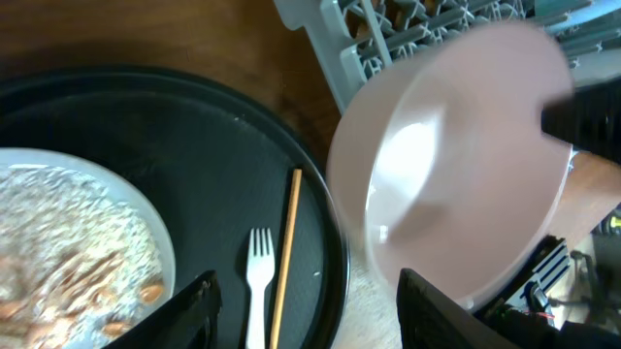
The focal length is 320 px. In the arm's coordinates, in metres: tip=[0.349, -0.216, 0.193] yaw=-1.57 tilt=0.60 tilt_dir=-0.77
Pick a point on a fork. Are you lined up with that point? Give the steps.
Fork: at (259, 269)
Going straight down, the gripper lands at: (211, 203)
Error right in the image ≈ 0.042 m
Error up in the image ≈ -0.062 m
Image right, in the arm's axes = (cos(yaw), sin(yaw)) = (cos(-1.57), sin(-1.57)) = (0.001, -1.000)
Image up, in the arm's axes = (-sin(yaw), cos(yaw)) = (1.000, 0.001)
Move = error right × image right + error up × image up = 0.042 × (0.001, -1.000) + (-0.062) × (1.000, 0.001) = (-0.062, -0.042) m
New position = tip + move = (0.349, -0.216) + (-0.062, -0.042) = (0.287, -0.258) m
Length of the move = √((-0.062)² + (-0.042)²) = 0.075 m
Lined up (within 0.02 m)? 0.075 ≥ 0.02, so no
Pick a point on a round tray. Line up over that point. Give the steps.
Round tray: at (151, 121)
Going straight down, the gripper lands at: (211, 203)
Error right in the image ≈ -0.047 m
Error up in the image ≈ 0.068 m
Image right, in the arm's axes = (cos(yaw), sin(yaw)) = (cos(-1.57), sin(-1.57)) = (0.001, -1.000)
Image up, in the arm's axes = (-sin(yaw), cos(yaw)) = (1.000, 0.001)
Move = error right × image right + error up × image up = -0.047 × (0.001, -1.000) + 0.068 × (1.000, 0.001) = (0.068, 0.047) m
New position = tip + move = (0.349, -0.216) + (0.068, 0.047) = (0.417, -0.169) m
Length of the move = √(0.068² + 0.047²) = 0.083 m
Lined up before moving (within 0.02 m)? 0.083 ≥ 0.02, so no
